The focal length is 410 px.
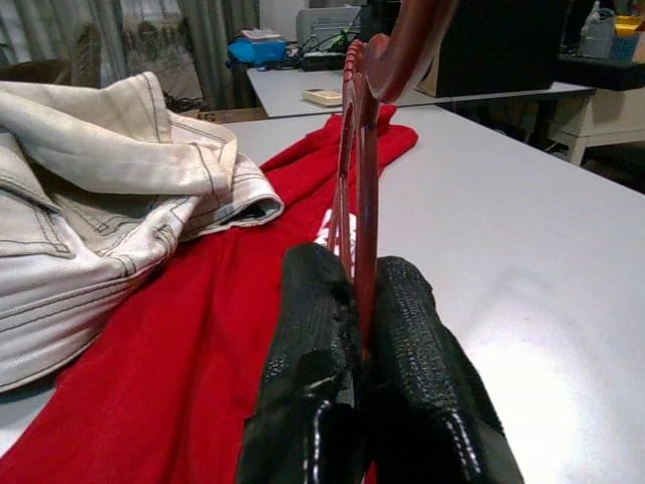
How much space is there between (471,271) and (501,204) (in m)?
0.125

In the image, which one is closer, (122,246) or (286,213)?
(122,246)

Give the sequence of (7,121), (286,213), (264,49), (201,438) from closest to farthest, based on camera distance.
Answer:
(201,438) < (7,121) < (286,213) < (264,49)

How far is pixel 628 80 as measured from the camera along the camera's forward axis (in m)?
0.796

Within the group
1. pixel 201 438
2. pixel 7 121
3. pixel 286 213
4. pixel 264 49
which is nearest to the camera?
pixel 201 438

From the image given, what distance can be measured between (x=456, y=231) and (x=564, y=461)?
0.200m

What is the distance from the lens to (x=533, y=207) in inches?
15.08

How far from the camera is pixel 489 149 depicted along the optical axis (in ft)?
1.721

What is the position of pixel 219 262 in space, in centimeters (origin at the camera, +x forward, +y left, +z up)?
(28.1, 7.2, -1.6)

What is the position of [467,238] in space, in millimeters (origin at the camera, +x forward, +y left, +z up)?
(338, -117, 0)

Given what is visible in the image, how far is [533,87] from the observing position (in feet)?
2.731

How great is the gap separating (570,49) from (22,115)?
1047 millimetres

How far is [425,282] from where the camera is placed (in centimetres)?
8.0

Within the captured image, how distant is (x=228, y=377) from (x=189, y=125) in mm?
266

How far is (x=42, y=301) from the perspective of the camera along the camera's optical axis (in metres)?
0.190

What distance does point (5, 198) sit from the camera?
209mm

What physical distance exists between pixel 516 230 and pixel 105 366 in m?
0.314

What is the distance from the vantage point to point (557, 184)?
426 mm

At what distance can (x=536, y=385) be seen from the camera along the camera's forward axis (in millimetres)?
210

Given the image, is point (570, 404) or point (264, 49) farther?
point (264, 49)

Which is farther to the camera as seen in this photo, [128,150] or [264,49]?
[264,49]

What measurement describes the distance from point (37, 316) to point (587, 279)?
32.8 centimetres

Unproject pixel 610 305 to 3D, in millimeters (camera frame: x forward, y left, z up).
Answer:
(261, -181, -42)
